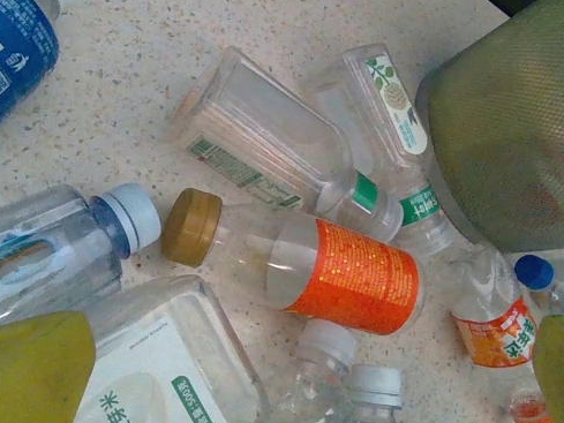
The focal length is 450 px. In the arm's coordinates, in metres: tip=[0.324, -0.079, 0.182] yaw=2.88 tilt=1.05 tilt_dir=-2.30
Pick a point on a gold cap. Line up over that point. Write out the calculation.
Gold cap: pixel (192, 224)
Spot straight below the gripper: (131, 349)
Error right in the picture: about 0.023 m
Error up in the picture: about 0.059 m
Picture right, in the arm's axes = (cos(yaw), sin(yaw)) = (cos(2.88), sin(2.88)) = (-0.966, 0.259)
Picture up, in the arm's axes = (-sin(yaw), cos(yaw)) = (-0.259, -0.966)
Move = error right * picture right + error up * picture up = 0.023 * (-0.966, 0.259) + 0.059 * (-0.259, -0.966) = (-0.037, -0.051) m
New position = tip + move = (0.324, -0.079) + (-0.037, -0.051) = (0.287, -0.130) m
Distance to move = sqrt((-0.037)^2 + (-0.051)^2) = 0.063 m
Already lined up (within 0.02 m)? 0.063 >= 0.02, so no
